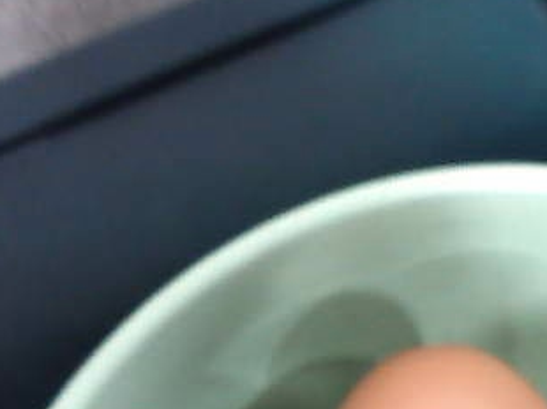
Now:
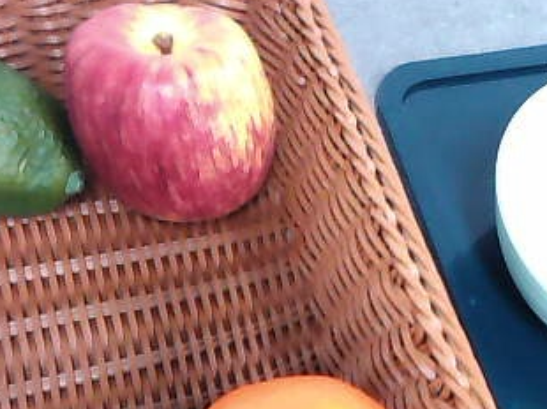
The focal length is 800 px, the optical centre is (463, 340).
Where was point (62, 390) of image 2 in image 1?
out of view
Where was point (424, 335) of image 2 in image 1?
out of view
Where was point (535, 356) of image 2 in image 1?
out of view
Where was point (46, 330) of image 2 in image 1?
out of view
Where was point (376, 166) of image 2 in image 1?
out of view
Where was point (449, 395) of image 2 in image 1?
out of view
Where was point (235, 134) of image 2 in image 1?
out of view
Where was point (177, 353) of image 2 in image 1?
out of view
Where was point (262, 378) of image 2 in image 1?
out of view
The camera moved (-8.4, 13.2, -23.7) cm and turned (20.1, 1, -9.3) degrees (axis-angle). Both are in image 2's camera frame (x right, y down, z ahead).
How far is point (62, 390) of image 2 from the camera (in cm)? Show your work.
Same point in image 1: out of view, so can't triangulate
Estimated depth ≈ 28.6 cm
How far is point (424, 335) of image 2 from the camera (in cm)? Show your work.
Same point in image 1: out of view, so can't triangulate
Estimated depth ≈ 26.7 cm
